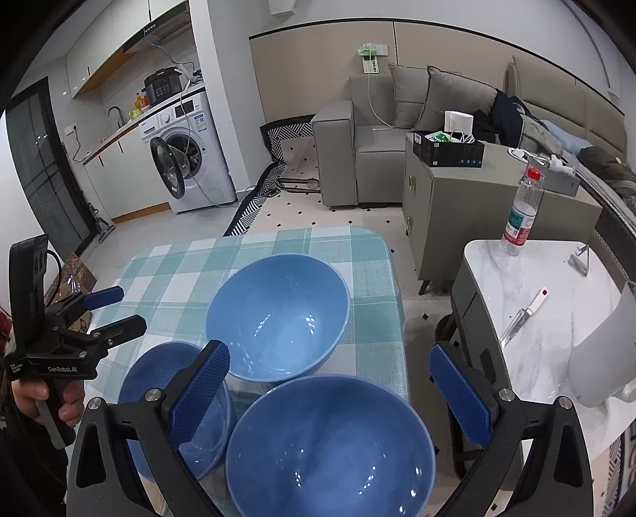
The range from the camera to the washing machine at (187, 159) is 127.5cm.
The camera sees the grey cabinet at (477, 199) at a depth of 53.2cm.
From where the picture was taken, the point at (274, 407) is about 19.5cm away.
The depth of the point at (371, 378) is 27.6cm.
